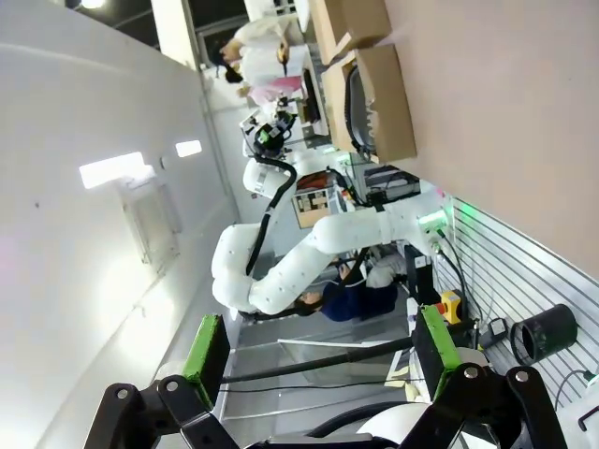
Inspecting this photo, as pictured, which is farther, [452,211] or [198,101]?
[198,101]

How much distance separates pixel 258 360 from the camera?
3.98 meters

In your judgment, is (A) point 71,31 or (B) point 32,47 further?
(A) point 71,31

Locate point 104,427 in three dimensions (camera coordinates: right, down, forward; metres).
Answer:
(-0.056, 0.057, 0.075)

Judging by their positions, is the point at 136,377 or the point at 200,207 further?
the point at 200,207

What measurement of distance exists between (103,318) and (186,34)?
5.03 m

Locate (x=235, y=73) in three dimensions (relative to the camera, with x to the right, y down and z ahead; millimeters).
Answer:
(-838, -2063, 4078)

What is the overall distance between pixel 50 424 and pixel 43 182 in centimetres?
143.5

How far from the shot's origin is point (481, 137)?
407 mm

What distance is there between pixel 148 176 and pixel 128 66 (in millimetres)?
1304

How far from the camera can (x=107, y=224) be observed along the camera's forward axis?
236.0 centimetres

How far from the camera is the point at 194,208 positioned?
4314 millimetres

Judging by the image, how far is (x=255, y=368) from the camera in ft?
12.63

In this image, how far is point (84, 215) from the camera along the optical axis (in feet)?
6.87

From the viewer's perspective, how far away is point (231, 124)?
6.20 meters

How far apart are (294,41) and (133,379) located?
9.672 feet

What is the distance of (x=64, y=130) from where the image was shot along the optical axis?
197.1cm

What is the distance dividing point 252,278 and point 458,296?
0.62 metres

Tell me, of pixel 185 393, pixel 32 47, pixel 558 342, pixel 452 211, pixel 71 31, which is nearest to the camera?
pixel 185 393

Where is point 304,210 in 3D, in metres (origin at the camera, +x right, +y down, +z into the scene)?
(0.052, -0.213, 3.546)

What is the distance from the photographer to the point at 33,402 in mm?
1186

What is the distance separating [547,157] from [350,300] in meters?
2.90

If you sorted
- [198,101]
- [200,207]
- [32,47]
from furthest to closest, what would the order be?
[198,101] → [200,207] → [32,47]
